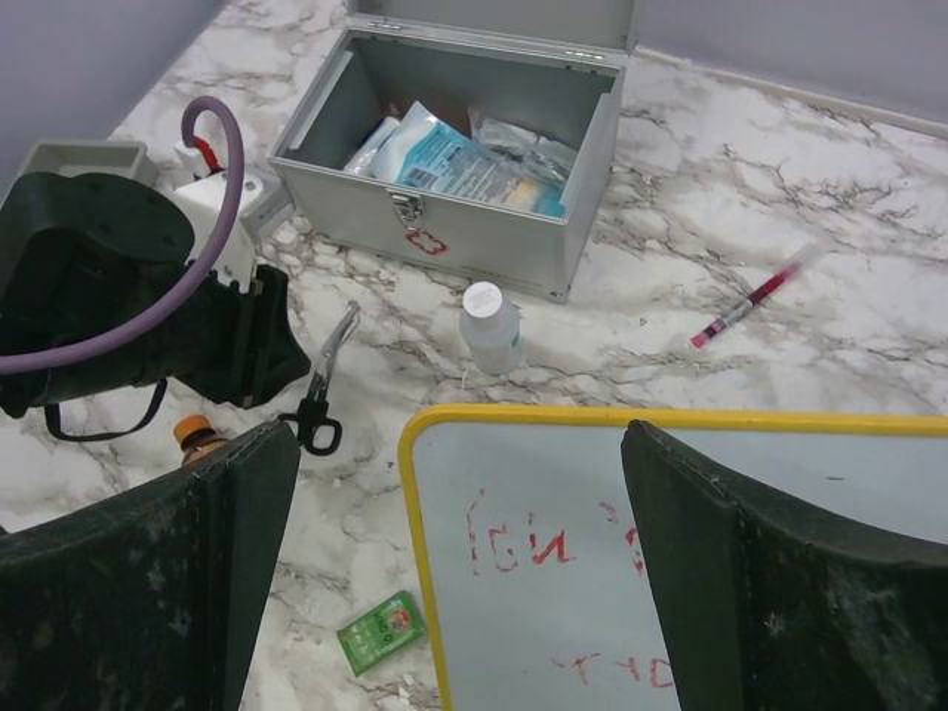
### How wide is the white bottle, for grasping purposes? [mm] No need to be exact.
43

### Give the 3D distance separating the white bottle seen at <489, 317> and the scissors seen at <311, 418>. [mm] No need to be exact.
193

